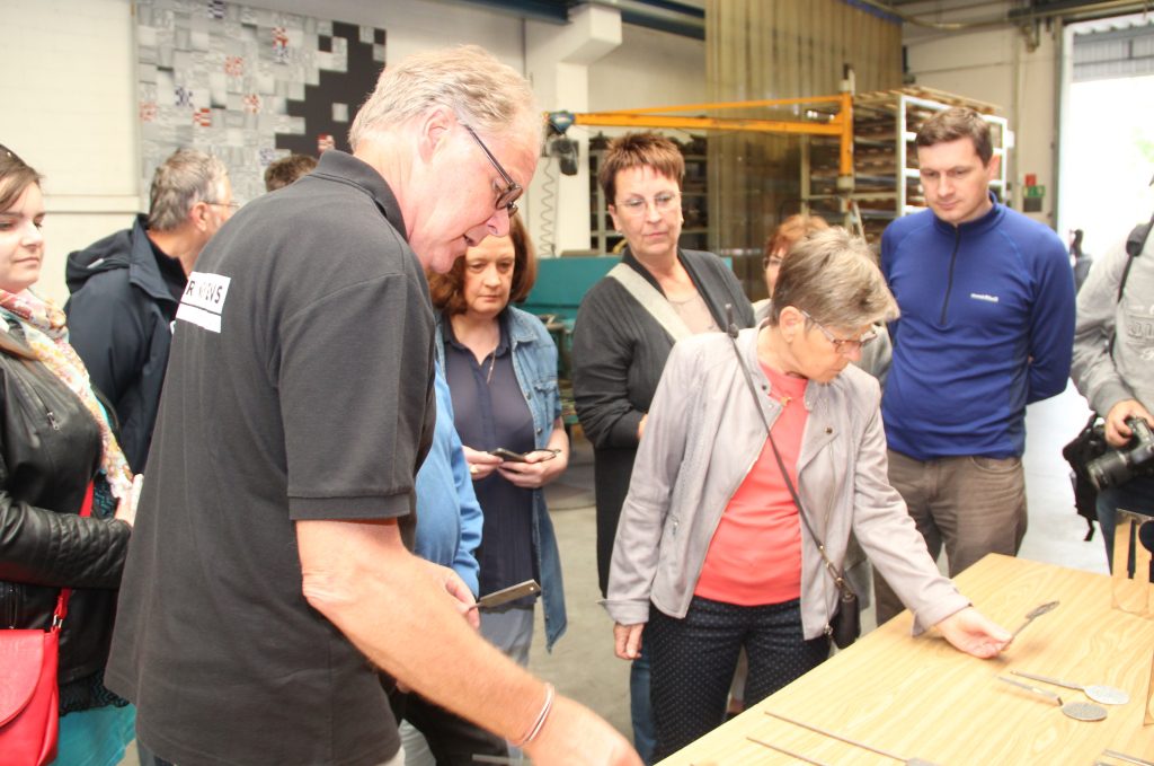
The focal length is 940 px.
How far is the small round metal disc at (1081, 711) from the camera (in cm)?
149.1
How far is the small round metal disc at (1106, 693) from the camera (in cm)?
155.1
